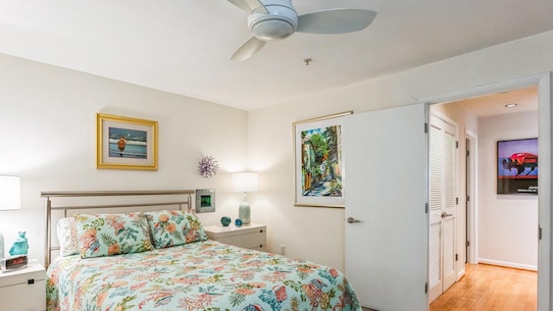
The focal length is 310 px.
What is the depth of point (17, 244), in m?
2.592
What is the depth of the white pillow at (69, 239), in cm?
279.3
